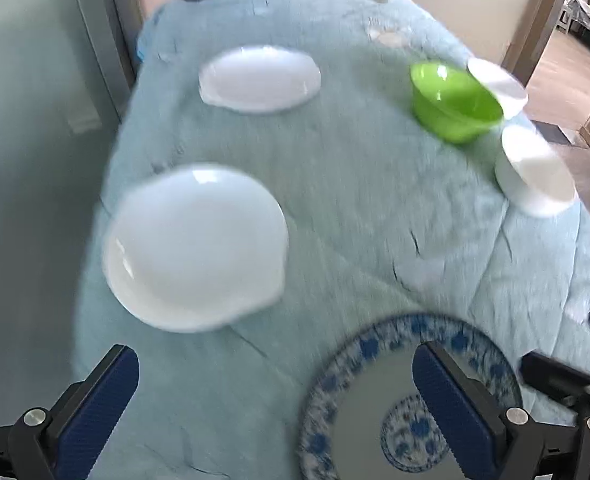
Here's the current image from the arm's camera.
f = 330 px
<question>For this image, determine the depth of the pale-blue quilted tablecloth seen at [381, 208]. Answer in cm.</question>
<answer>Its depth is about 29.5 cm.</answer>
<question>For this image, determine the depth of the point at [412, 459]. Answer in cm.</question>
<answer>Its depth is about 19.4 cm.</answer>
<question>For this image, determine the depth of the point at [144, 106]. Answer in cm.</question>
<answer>Its depth is about 34.1 cm.</answer>
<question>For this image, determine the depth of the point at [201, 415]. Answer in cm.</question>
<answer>Its depth is about 20.2 cm.</answer>
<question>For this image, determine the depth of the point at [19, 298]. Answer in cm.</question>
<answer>Its depth is about 57.2 cm.</answer>
